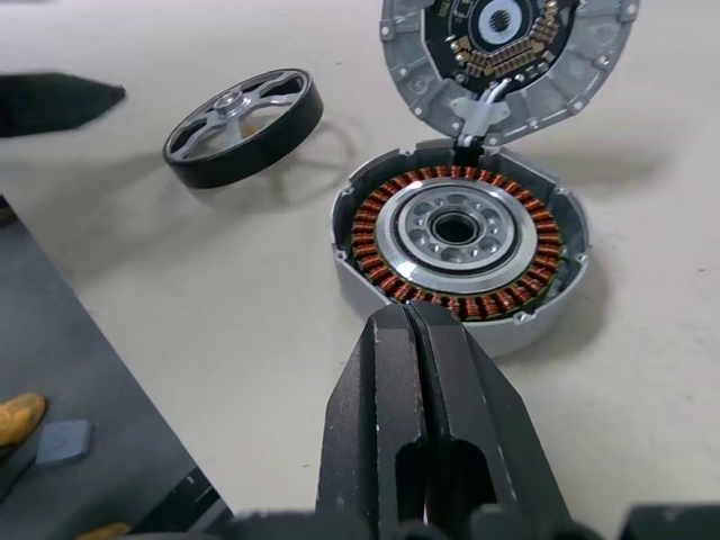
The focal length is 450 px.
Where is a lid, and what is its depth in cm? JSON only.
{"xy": [491, 70], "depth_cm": 17.9}
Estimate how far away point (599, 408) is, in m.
0.14
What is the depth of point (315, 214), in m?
0.21
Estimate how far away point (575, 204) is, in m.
0.17
